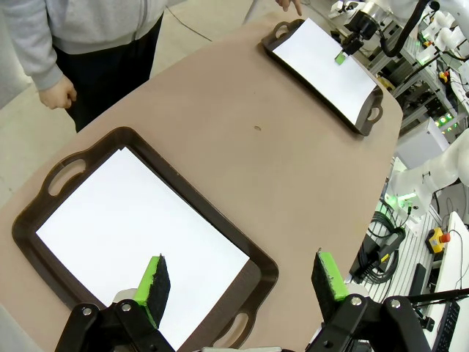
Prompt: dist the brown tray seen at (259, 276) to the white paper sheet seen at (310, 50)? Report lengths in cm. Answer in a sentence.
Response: Taking depth into account, the brown tray seen at (259, 276) and the white paper sheet seen at (310, 50) are 67.1 centimeters apart.

